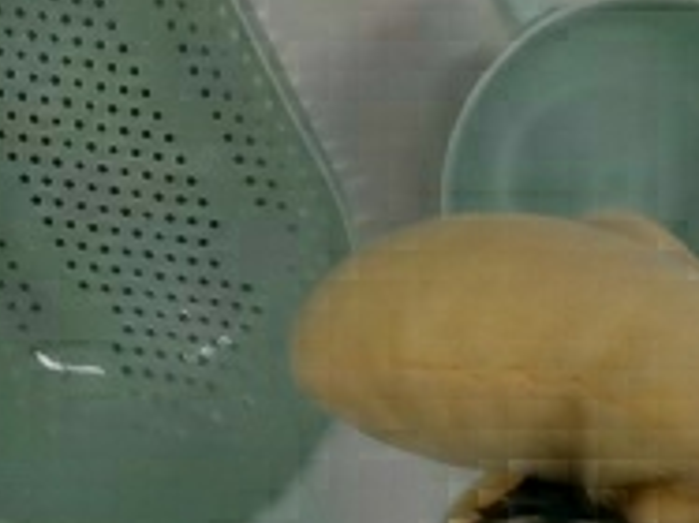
1. What is the distance between the camera and the surface at (57,244) (millimetres)?
405
2. Find the depth of the surface at (54,293). [millimetres]
405
3. Let me know the depth of the surface at (84,300). [millimetres]
404
